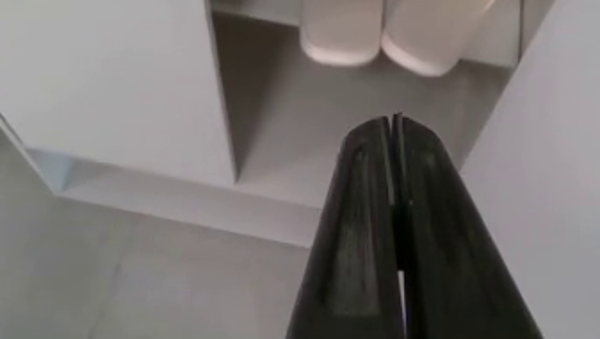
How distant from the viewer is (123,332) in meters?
0.831

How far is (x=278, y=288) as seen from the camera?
33.74 inches

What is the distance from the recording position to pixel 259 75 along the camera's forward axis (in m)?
0.801

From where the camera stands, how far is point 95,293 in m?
0.853

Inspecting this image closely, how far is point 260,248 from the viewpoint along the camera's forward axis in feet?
2.882

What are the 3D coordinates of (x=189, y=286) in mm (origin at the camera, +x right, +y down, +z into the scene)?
(-159, 169, 858)

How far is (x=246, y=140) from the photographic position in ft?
2.513

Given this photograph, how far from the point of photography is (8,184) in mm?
916

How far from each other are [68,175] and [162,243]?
0.590 feet

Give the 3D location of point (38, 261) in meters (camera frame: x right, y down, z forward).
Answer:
(-0.376, 0.133, 0.870)

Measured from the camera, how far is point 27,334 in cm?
82.9

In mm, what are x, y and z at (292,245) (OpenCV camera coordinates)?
(-11, 114, 880)

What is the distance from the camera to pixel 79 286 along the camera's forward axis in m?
0.856

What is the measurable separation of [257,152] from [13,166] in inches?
16.57
